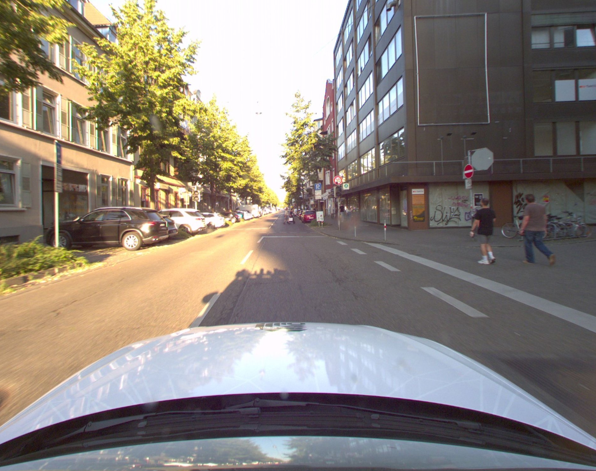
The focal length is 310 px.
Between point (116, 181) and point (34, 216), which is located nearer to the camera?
point (34, 216)

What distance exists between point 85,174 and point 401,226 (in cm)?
2060

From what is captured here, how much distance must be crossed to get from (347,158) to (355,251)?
85.8 feet

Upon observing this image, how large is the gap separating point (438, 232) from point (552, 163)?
26.5 feet

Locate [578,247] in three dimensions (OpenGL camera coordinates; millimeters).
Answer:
(9407, -357, -11196)

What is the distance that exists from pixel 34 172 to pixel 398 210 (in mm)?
21284

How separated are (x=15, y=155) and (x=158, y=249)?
8597 millimetres

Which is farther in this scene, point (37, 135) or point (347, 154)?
point (347, 154)

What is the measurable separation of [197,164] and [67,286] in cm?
2465

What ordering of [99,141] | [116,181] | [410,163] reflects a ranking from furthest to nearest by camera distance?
[116,181]
[99,141]
[410,163]

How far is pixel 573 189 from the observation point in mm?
18825

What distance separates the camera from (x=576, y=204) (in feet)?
61.9

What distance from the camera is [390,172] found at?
2146 cm

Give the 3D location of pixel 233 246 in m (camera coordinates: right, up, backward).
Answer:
(-2.77, -0.44, -12.88)

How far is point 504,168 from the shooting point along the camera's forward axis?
60.2 ft

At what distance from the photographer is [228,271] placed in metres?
7.47

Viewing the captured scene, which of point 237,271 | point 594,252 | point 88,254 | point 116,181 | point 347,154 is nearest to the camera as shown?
point 237,271

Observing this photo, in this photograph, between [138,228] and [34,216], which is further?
[34,216]

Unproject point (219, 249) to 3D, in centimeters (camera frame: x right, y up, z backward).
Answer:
(-315, -51, -1207)

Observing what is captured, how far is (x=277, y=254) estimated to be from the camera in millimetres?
10379

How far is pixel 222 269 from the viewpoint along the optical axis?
25.5 ft

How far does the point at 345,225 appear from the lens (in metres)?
26.6

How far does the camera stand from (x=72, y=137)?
54.9 ft
